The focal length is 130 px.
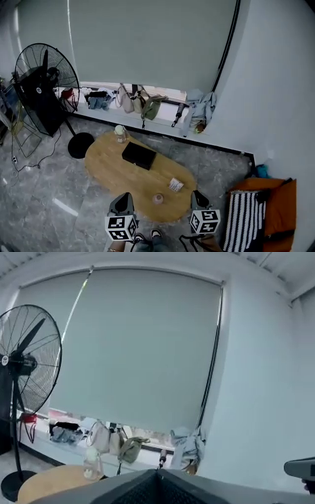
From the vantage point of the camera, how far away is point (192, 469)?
89.9 cm

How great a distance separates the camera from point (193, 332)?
4.451 ft

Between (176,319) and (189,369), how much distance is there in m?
0.55

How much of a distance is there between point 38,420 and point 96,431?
93.7cm

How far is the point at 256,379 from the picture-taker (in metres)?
1.07

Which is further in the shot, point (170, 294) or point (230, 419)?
point (170, 294)

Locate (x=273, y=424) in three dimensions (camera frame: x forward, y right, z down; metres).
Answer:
(1.012, 1.241, 0.412)

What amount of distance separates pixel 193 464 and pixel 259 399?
89.8 cm

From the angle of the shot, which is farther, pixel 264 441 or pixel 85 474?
pixel 264 441

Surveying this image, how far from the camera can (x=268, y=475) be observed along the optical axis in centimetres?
91.9

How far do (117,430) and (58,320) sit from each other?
1534 millimetres

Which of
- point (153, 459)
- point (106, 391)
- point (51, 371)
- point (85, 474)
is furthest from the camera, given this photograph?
point (106, 391)

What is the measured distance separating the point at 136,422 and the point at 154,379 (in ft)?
1.56

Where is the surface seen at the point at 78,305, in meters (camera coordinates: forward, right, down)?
(1.383, -0.930, -0.924)

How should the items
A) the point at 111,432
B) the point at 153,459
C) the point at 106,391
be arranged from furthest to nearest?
the point at 106,391 > the point at 153,459 > the point at 111,432

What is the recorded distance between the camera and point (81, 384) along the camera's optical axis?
4.128 feet

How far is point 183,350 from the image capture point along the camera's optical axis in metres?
1.33

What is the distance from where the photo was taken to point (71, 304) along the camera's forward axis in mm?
1387

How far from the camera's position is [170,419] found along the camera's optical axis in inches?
49.12

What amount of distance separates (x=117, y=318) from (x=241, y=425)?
1656 mm

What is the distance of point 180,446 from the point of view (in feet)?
3.07

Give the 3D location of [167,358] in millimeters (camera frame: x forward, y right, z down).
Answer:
(1315, 102, -203)

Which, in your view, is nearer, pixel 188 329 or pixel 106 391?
pixel 106 391
